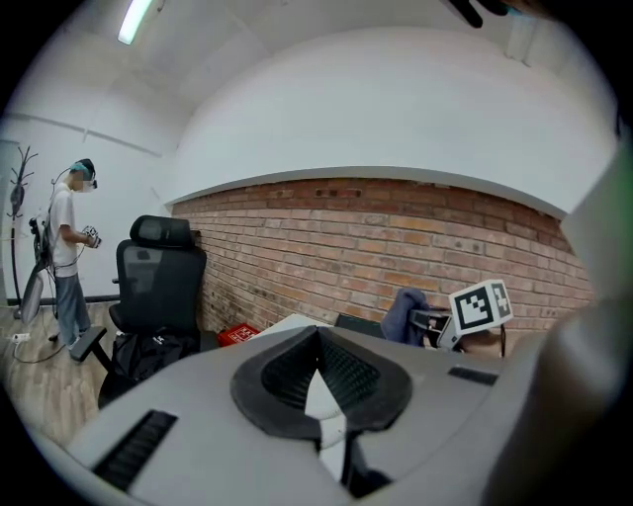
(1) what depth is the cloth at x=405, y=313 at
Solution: Depth: 27.8 centimeters.
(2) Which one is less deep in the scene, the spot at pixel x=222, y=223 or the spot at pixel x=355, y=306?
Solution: That would be the spot at pixel x=355, y=306.
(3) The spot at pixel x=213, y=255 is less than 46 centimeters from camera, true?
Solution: no
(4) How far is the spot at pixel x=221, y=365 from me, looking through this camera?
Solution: Depth: 5.3 centimeters.
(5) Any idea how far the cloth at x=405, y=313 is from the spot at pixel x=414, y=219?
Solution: Straight line: 43.9 centimeters.
